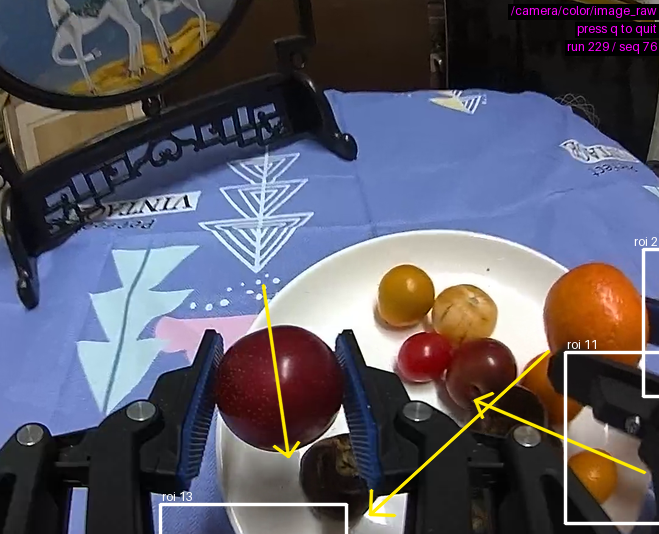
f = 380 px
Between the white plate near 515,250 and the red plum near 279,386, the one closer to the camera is the red plum.
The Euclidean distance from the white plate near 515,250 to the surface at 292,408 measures 22 centimetres.
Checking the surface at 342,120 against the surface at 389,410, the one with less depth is the surface at 389,410.
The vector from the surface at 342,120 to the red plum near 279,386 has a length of 45 centimetres.
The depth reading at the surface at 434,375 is 20 centimetres.
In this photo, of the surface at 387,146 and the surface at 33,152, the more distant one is the surface at 33,152.
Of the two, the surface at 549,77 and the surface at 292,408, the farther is the surface at 549,77.
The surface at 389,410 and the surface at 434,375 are 13 centimetres apart.
